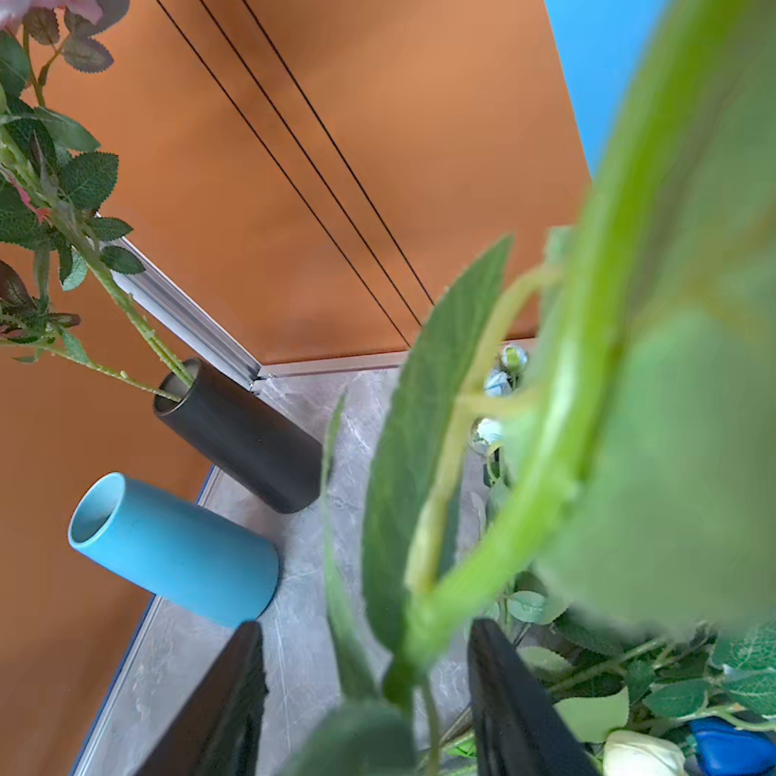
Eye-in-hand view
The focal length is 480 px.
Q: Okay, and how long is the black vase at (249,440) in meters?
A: 0.216
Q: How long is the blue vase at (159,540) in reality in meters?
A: 0.221
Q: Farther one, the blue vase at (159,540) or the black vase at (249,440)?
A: black vase
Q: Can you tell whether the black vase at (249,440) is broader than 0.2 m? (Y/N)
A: N
